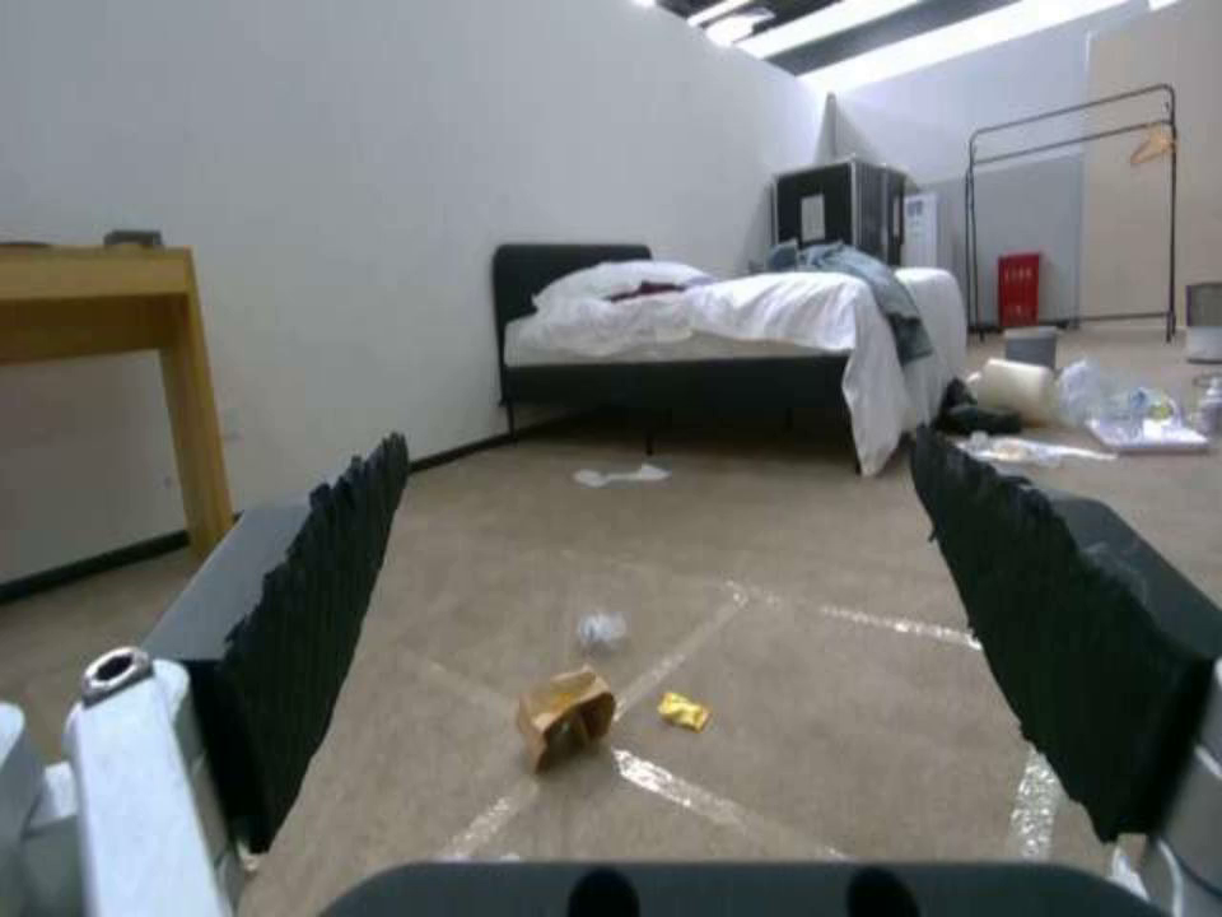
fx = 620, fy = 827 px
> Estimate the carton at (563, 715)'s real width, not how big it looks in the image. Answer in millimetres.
approximately 151 mm
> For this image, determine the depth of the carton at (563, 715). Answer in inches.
approximately 38.0 in
